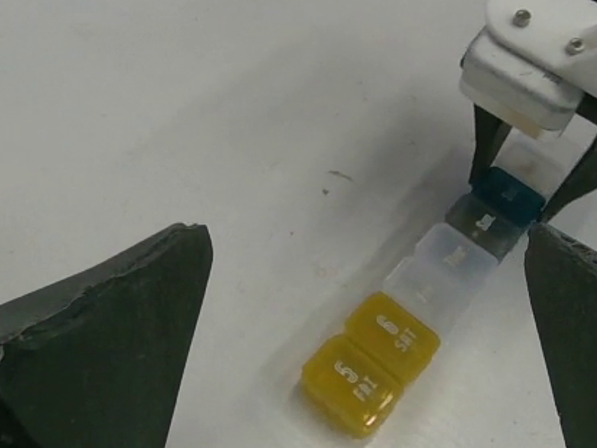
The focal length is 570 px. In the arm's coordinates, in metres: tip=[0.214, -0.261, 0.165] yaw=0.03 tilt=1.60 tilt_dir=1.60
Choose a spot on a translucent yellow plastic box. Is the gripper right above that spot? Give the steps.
Translucent yellow plastic box: pixel (370, 360)
Going straight down, the gripper lands at: (316, 403)
Offset right in the picture ≈ 0.023 m
Offset up in the picture ≈ 0.018 m
Picture right, in the arm's axes = (cos(yaw), sin(yaw)) = (cos(0.03), sin(0.03)) = (1.000, 0.030)
Picture up, in the arm's axes = (-sin(yaw), cos(yaw)) = (-0.030, 1.000)
Move = offset right × picture right + offset up × picture up = 0.023 × (1.000, 0.030) + 0.018 × (-0.030, 1.000) = (0.022, 0.019) m
Target = tip + move = (0.214, -0.261) + (0.022, 0.019) = (0.236, -0.242) m
Length of the move = √(0.022² + 0.019²) = 0.029 m
Lined up (within 0.02 m)? 0.029 ≥ 0.02, so no
